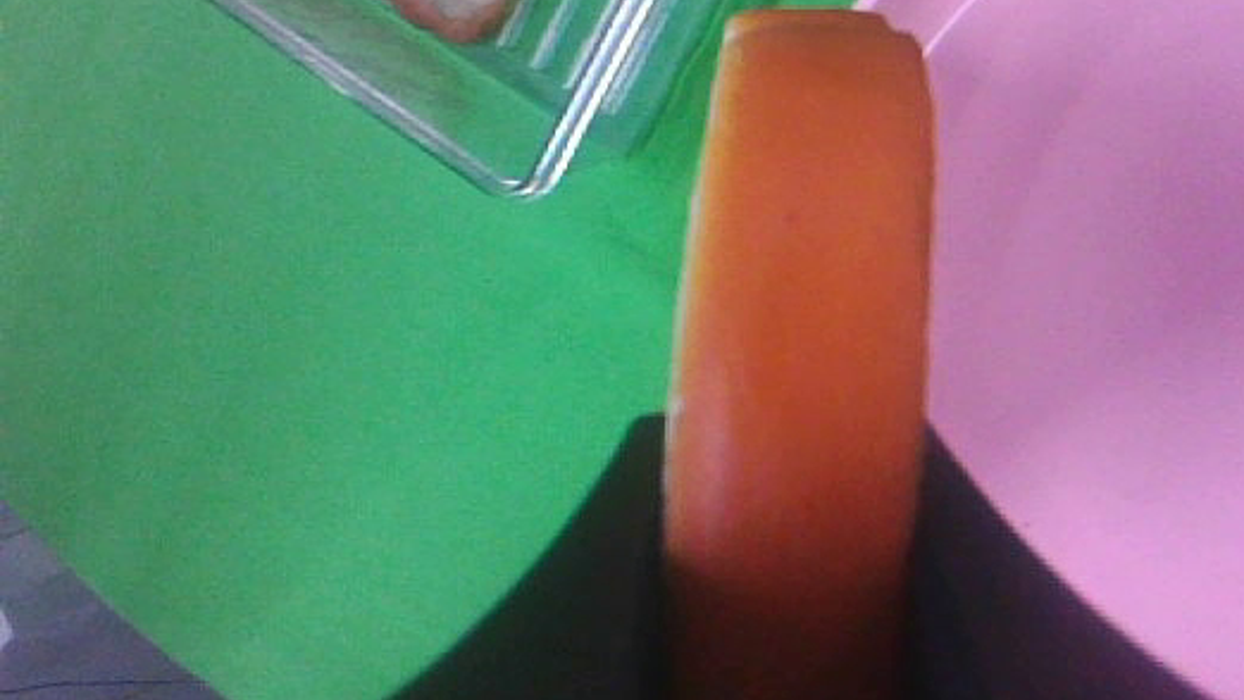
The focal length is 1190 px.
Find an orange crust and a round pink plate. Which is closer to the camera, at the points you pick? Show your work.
Orange crust: at (797, 436), depth ~ 8.9 cm
Round pink plate: at (1221, 25), depth ~ 23.1 cm
Compare the depths: 8.9 < 23.1
Closer to the camera: orange crust
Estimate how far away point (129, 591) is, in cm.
34.1
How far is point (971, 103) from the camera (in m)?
0.246
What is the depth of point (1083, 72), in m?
0.240
